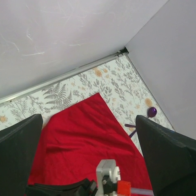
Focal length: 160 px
(1) At what distance from the camera does the purple spoon at (151, 112) appear, in centimeters? No need to be exact. Digits only.
Solution: 68
(2) I want to know how far the surface at (102, 87) is from the camera. Give it in centimeters. No need to be exact. Digits only.
Solution: 62
(3) need distance the purple spoon at (151, 112) to the surface at (172, 161)
Give it in centimeters. No need to be exact. Digits only.
Solution: 62
(4) Give the depth of the surface at (172, 161) relative to the camera. Give it in centimeters. No need to be exact. Digits only.
Solution: 9
(5) How far from the camera would you say the surface at (192, 77) is, in centimeters? No need to be exact. Digits only.
Solution: 60
